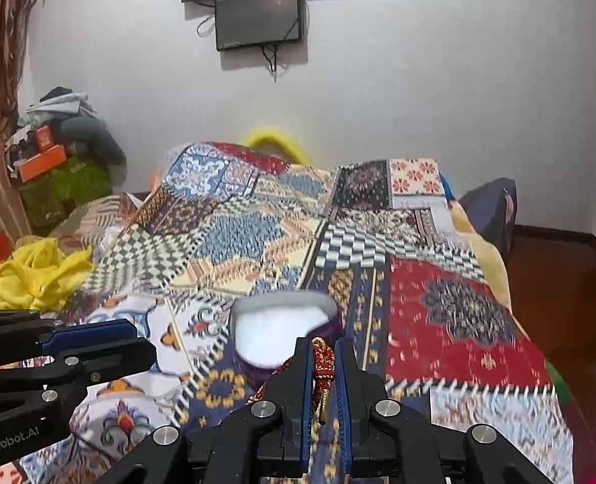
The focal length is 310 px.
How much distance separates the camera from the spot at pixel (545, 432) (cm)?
14.0cm
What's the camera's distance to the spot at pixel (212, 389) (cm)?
22.9cm
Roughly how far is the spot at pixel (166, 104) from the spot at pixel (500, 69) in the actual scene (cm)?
167.6cm
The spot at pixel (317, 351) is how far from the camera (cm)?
12.1cm
